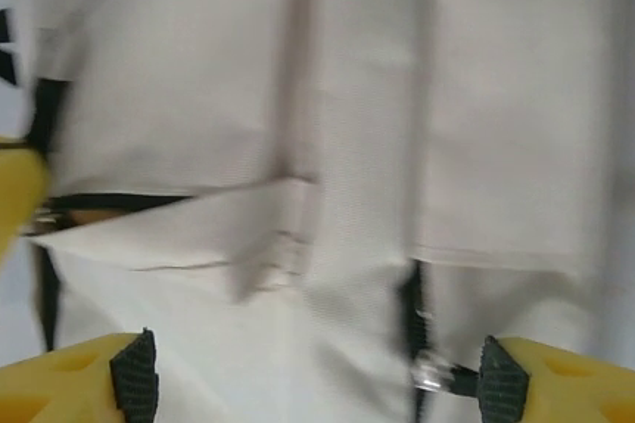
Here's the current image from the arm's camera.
(1) Fingertips: closer than 20 cm to the small metal zipper slider located at 432,370?
Solution: yes
